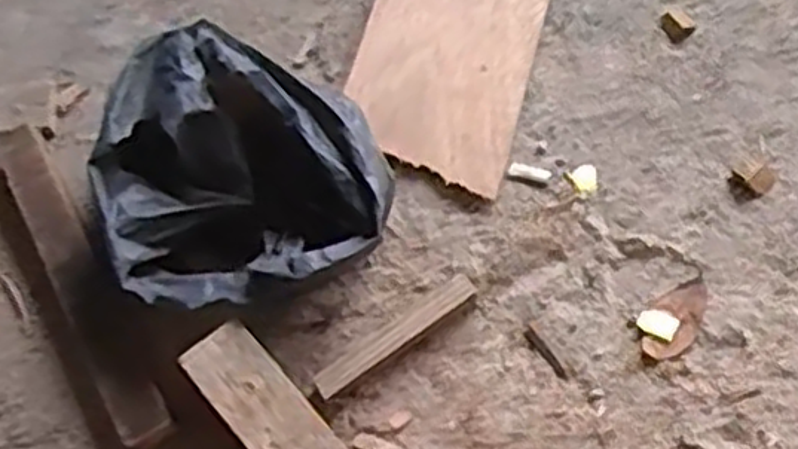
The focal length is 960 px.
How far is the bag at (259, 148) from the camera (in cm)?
64.2
